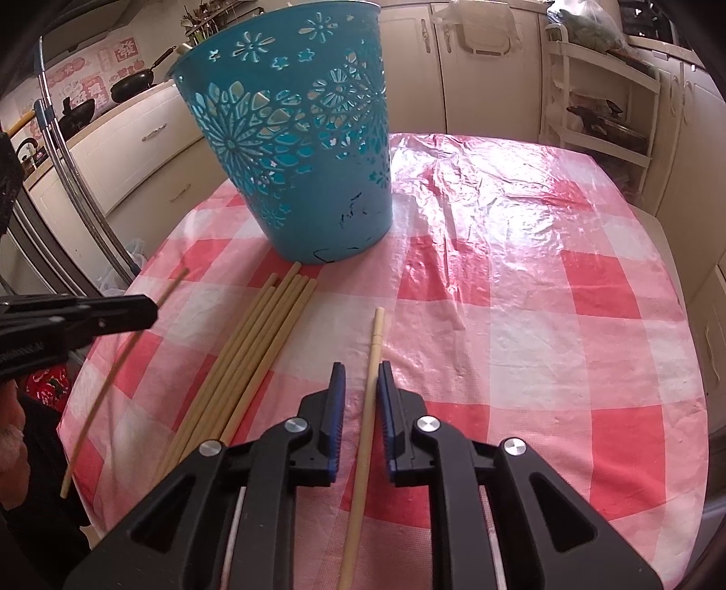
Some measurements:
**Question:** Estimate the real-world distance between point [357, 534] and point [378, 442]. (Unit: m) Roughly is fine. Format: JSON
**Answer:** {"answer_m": 0.04}

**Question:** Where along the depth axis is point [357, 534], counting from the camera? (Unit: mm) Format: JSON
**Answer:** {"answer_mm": 82}

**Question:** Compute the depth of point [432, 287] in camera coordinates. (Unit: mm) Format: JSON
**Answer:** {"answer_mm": 157}

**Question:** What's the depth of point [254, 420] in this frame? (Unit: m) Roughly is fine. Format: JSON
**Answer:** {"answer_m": 0.12}

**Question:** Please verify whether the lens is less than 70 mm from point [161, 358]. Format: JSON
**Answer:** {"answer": false}

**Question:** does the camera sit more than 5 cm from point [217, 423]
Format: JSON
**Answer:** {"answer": true}

